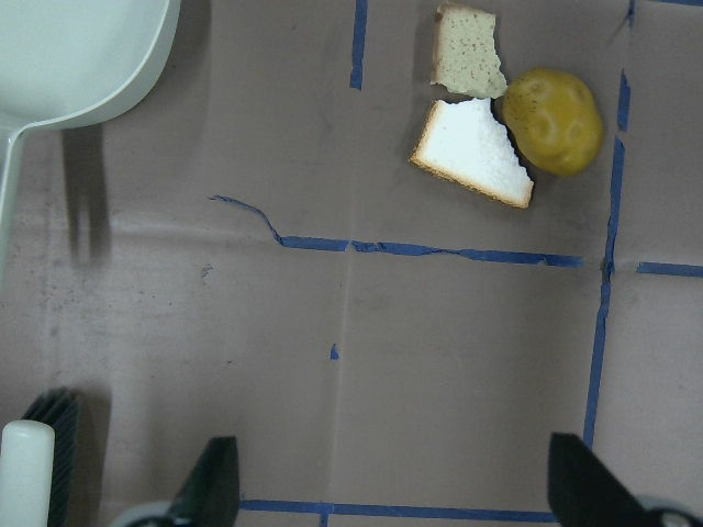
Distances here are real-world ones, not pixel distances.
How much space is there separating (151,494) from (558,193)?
0.451 meters

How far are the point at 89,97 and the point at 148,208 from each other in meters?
0.102

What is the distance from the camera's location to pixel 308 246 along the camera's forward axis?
445mm

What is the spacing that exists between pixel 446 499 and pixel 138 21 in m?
0.494

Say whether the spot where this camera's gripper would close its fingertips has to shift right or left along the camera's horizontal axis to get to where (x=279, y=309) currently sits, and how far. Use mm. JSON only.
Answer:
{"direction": "left", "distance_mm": 77}

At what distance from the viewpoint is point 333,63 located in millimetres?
434

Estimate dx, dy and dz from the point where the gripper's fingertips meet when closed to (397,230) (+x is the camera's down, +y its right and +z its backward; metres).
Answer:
(-0.087, 0.026, -0.288)

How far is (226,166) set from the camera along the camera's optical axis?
0.436m

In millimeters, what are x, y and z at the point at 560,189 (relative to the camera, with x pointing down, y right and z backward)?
(-66, 183, -452)

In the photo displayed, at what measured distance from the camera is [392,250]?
449 millimetres

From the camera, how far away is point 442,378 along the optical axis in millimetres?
460

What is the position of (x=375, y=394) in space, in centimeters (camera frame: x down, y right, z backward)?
(11.7, 1.9, -45.8)

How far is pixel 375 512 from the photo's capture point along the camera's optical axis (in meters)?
0.465

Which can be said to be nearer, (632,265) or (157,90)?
(157,90)

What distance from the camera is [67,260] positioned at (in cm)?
43.6

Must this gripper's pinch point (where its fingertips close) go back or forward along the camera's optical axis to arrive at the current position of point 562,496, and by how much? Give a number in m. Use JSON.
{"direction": "back", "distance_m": 0.024}

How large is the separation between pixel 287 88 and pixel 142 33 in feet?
0.413

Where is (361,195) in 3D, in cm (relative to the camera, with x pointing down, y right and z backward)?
(-5.9, 0.7, -44.4)

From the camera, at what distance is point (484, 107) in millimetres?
430

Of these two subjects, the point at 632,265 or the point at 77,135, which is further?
the point at 632,265

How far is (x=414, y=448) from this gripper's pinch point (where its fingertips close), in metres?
0.325

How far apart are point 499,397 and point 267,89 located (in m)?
0.340

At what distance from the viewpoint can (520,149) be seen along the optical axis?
42.2cm

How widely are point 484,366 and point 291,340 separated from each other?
0.574 ft
